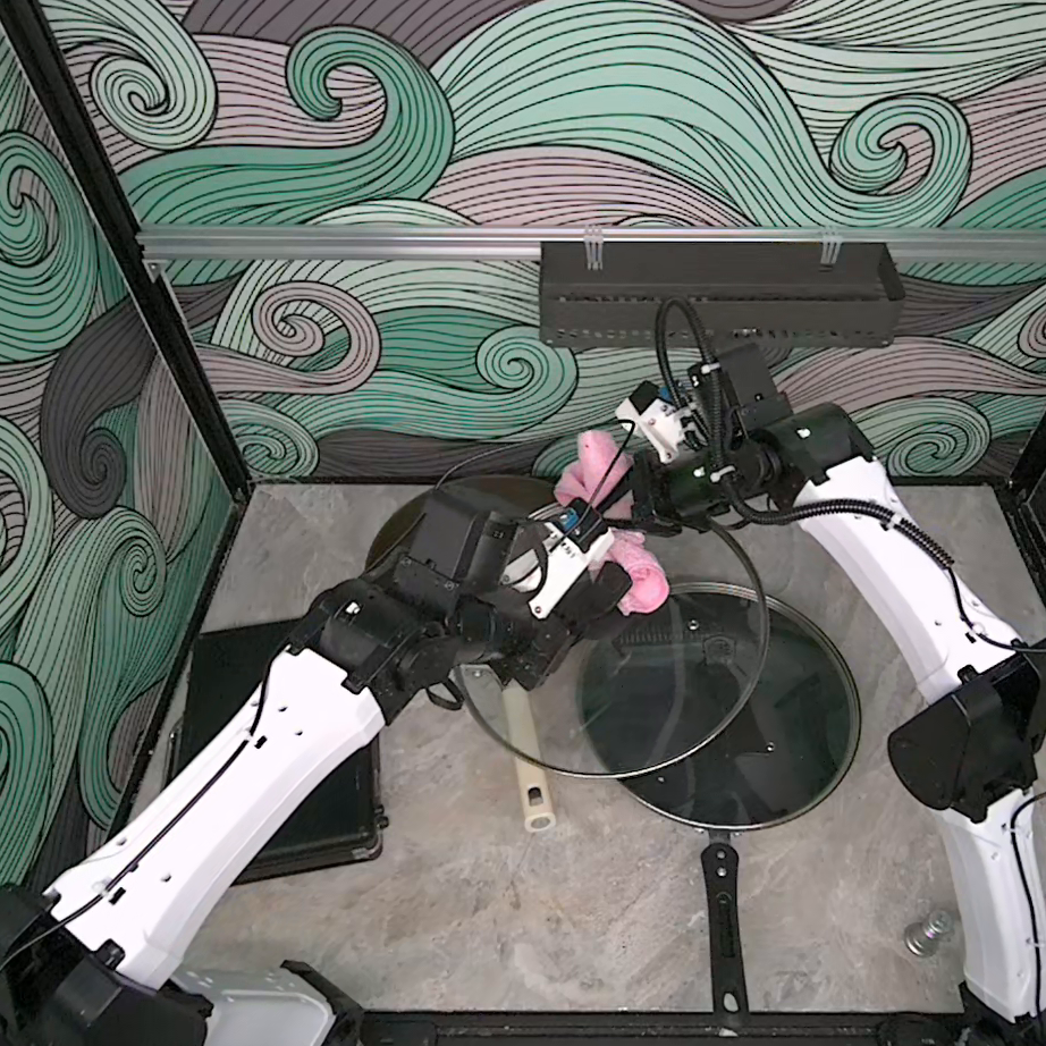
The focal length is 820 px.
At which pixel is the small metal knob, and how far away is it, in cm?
(920, 938), 80.4 cm
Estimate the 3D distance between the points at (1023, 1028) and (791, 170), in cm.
85.1
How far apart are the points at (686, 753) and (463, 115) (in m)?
0.70
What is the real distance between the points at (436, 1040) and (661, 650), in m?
0.49
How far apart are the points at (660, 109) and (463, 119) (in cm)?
21.1
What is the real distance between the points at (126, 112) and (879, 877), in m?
1.13
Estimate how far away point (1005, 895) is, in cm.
61.1
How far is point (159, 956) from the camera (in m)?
0.41
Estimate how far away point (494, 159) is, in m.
0.93
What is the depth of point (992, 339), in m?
1.10
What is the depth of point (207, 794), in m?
0.44
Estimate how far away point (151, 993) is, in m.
0.41
